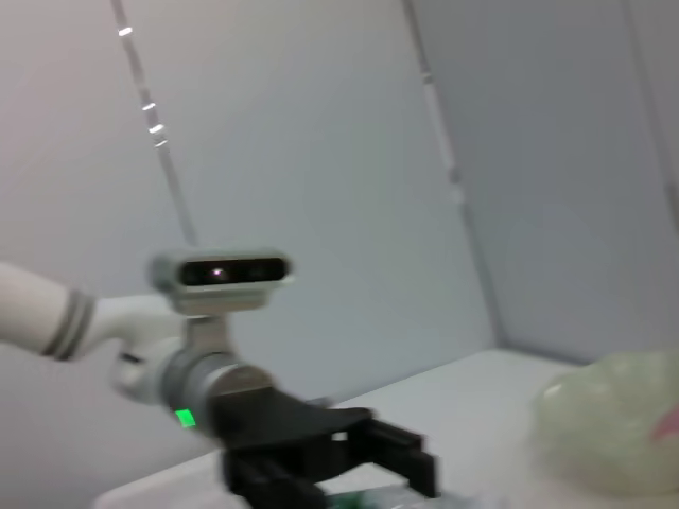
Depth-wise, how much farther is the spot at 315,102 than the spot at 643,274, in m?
About 0.260 m.
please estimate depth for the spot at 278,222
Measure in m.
About 0.906 m.
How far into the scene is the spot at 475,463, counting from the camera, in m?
About 0.609 m.
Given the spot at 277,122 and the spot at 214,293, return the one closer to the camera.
The spot at 214,293.
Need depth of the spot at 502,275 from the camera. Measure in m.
About 0.940 m.
